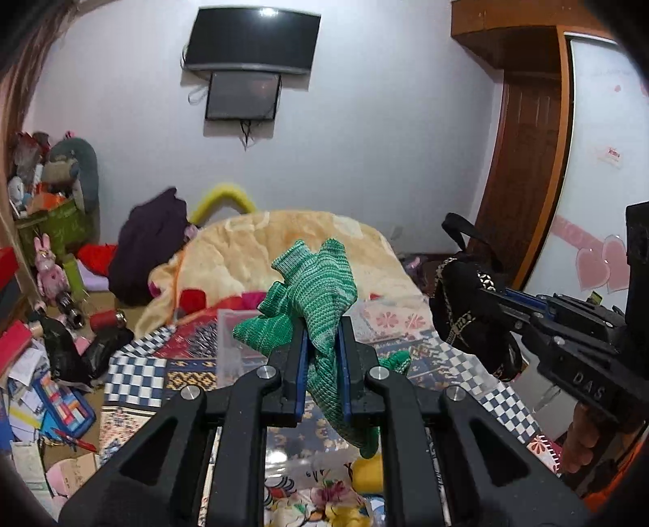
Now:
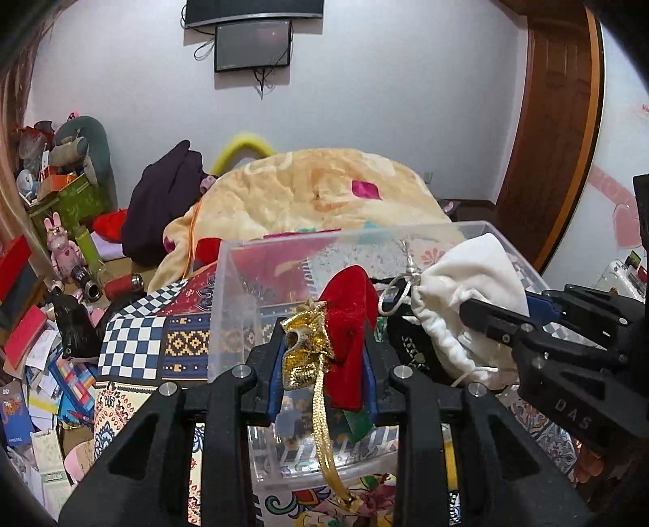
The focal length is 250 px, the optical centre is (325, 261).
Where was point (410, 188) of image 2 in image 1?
[375, 250]
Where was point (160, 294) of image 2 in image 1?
[153, 337]
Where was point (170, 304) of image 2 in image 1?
[163, 347]
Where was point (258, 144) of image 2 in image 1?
[238, 194]
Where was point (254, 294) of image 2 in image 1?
[239, 348]
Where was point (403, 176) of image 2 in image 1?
[369, 239]
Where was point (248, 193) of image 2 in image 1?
[228, 248]
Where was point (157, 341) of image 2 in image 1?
[160, 378]
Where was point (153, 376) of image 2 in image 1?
[158, 404]
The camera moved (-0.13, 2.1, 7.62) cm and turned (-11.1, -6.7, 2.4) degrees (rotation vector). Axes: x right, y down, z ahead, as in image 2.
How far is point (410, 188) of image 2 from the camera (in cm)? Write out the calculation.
Match in image 1: (375, 250)
Lens distortion: too large to triangulate
Estimated depth ≈ 74.0 cm
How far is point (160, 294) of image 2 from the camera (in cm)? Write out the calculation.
Match in image 1: (153, 337)
Lens distortion: too large to triangulate
Estimated depth ≈ 30.6 cm
